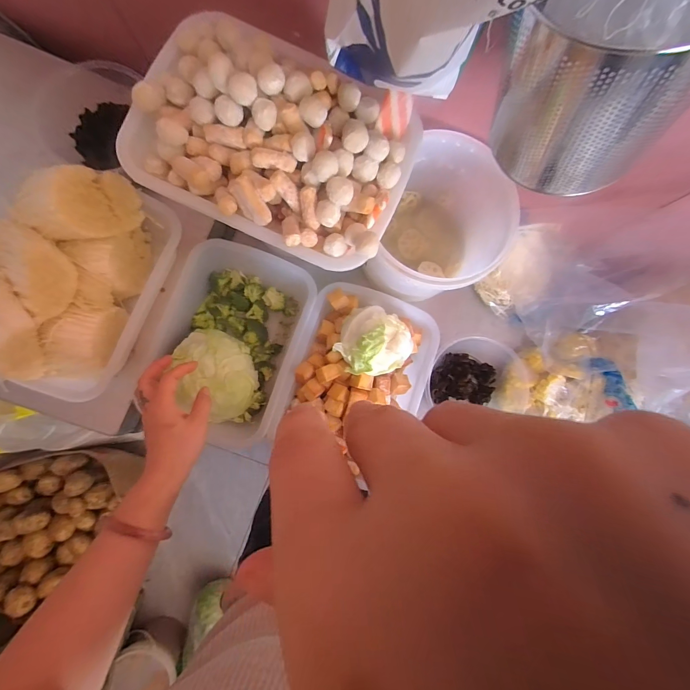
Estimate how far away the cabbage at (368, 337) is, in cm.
52.7
